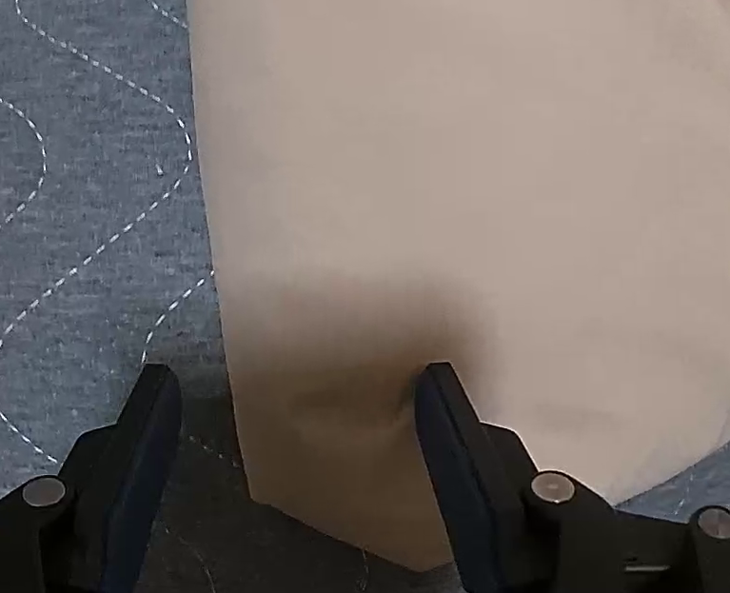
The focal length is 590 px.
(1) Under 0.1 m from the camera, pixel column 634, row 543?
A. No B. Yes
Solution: B
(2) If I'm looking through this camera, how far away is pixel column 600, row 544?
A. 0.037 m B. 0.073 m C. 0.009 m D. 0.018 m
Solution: B
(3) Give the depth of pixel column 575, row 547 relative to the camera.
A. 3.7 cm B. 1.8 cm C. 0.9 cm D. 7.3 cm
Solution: D
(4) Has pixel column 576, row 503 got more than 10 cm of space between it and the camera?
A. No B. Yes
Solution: A
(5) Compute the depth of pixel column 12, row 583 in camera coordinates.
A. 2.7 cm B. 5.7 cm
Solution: B
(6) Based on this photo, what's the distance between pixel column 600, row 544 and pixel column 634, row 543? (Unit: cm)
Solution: 1.1 cm.
